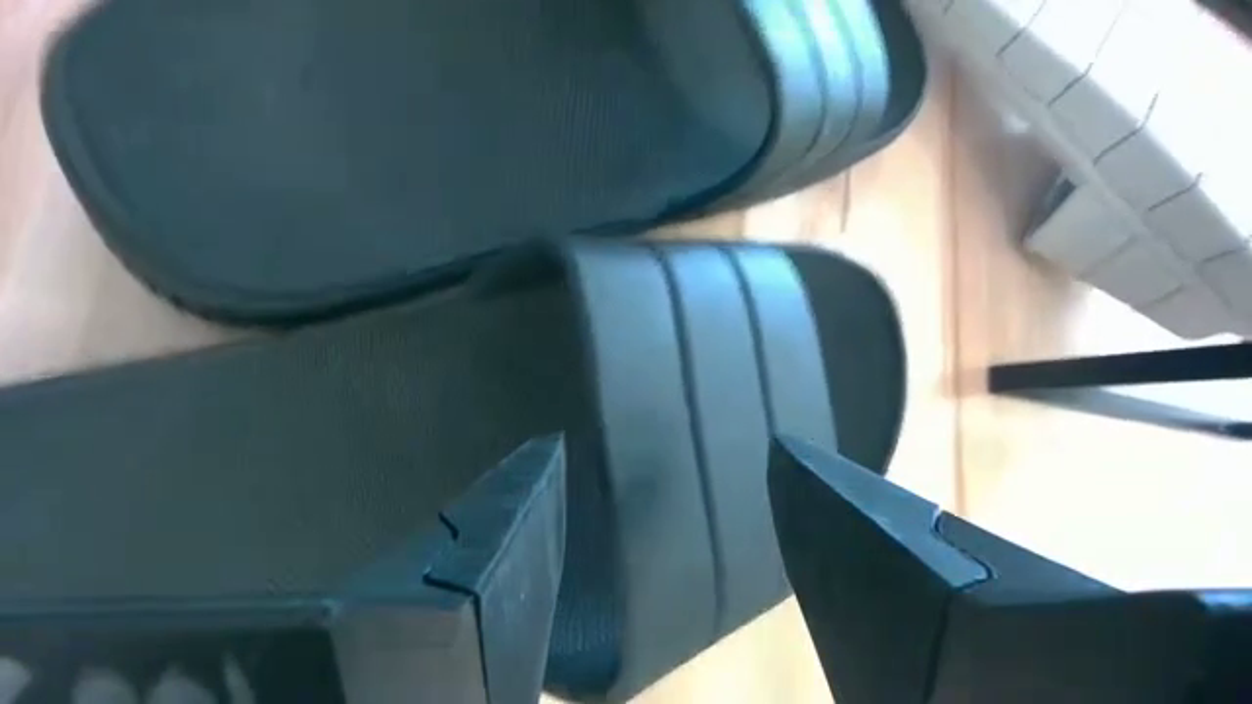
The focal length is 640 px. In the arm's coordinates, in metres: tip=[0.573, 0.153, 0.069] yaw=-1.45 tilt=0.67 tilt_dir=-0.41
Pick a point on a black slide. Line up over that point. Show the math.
Black slide: pixel (648, 392)
Going straight down, the gripper lands at: (666, 459)
Error right in the image: about -0.004 m
Error up in the image: about 0.013 m
Image right, in the arm's axes = (cos(yaw), sin(yaw)) = (cos(-1.45), sin(-1.45)) = (0.121, -0.993)
Image up, in the arm's axes = (-sin(yaw), cos(yaw)) = (0.993, 0.121)
Move = error right * image right + error up * image up = -0.004 * (0.121, -0.993) + 0.013 * (0.993, 0.121) = (0.012, 0.006) m
New position = tip + move = (0.573, 0.153) + (0.012, 0.006) = (0.585, 0.159) m
Length of the move = sqrt(0.012^2 + 0.006^2) = 0.013 m
Lined up before the move (within 0.02 m)? 0.013 < 0.02, so yes
